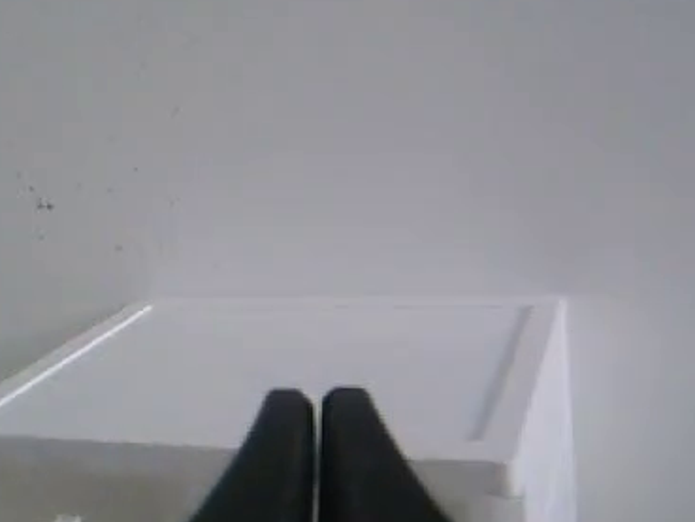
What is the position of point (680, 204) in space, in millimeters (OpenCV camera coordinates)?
(221, -38, 622)

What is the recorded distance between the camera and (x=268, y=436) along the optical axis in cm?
10.2

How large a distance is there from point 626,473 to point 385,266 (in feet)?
0.755

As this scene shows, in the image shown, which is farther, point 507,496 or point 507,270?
point 507,270

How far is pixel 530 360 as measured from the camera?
56.9 cm

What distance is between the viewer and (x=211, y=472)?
1.674 feet

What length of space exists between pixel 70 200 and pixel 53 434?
0.289m

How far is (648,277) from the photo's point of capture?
64.4 cm

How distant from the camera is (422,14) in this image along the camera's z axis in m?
0.637

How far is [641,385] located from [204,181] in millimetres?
360

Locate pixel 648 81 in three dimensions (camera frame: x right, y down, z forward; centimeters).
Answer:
(19.6, -11.7, 60.5)

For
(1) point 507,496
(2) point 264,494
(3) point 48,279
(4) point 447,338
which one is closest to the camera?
(2) point 264,494

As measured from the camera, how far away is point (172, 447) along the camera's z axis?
51.3 cm

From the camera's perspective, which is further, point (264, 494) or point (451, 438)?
point (451, 438)

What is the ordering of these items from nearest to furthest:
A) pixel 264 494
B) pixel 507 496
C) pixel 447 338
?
pixel 264 494 → pixel 507 496 → pixel 447 338

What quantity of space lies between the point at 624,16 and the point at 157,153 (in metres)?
0.368

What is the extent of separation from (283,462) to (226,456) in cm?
42.0

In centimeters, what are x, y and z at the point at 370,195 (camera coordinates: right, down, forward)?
(1.7, -4.9, 69.0)

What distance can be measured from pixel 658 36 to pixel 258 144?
295mm

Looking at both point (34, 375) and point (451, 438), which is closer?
point (451, 438)

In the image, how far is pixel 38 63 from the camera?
2.463ft

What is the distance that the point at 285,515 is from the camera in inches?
3.39

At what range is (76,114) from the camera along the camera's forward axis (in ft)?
2.469
